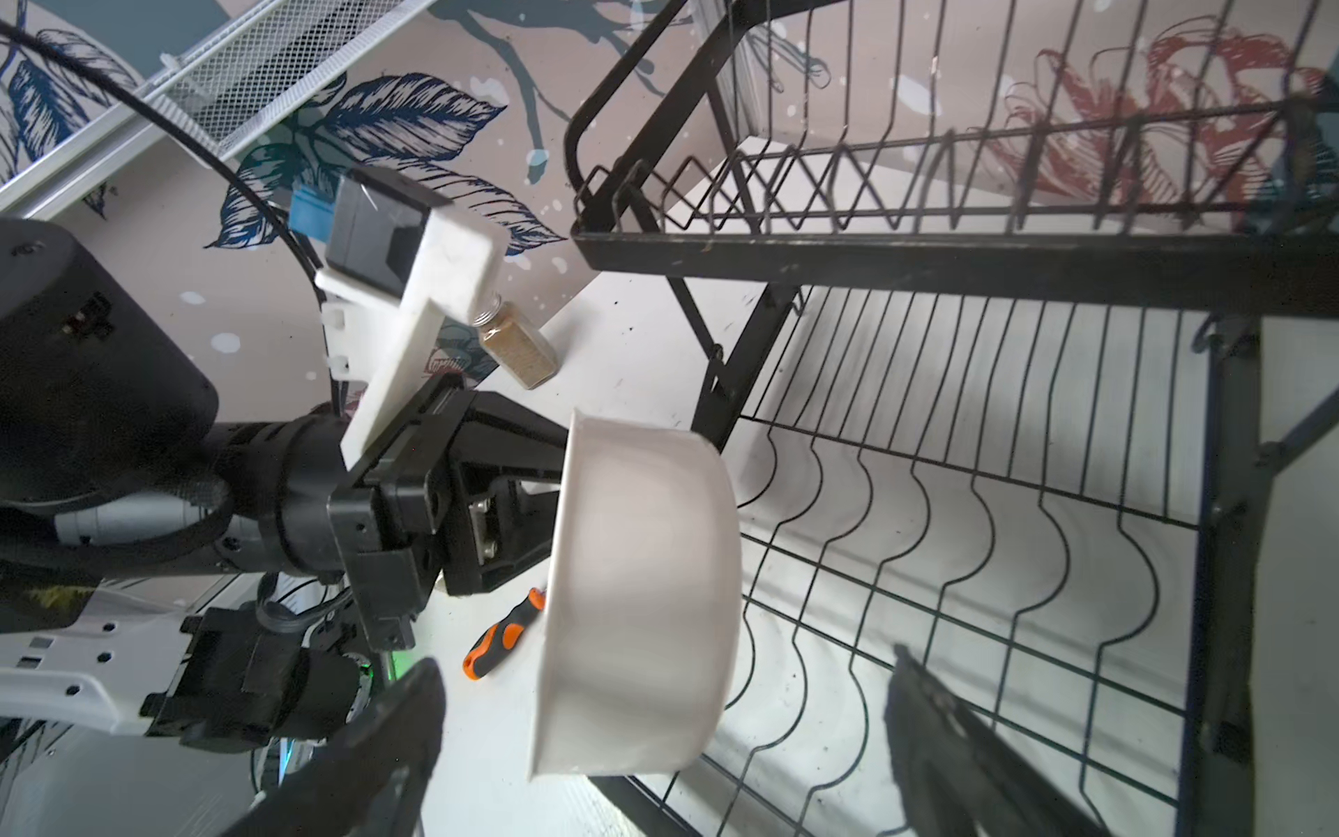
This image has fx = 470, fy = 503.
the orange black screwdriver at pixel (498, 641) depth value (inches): 15.4
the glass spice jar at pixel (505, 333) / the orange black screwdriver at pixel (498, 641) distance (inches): 11.5
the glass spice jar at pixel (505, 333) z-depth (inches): 20.4
